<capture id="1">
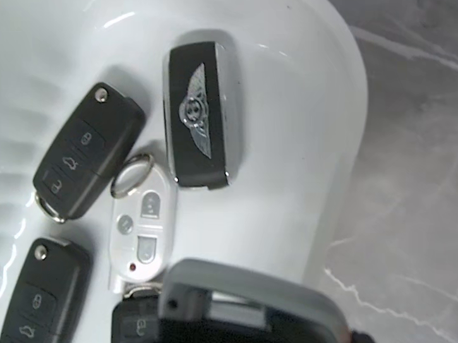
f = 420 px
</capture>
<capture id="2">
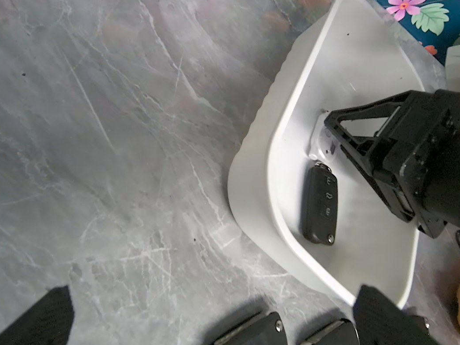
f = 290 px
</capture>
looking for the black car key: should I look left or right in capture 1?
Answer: left
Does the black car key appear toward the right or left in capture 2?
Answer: right
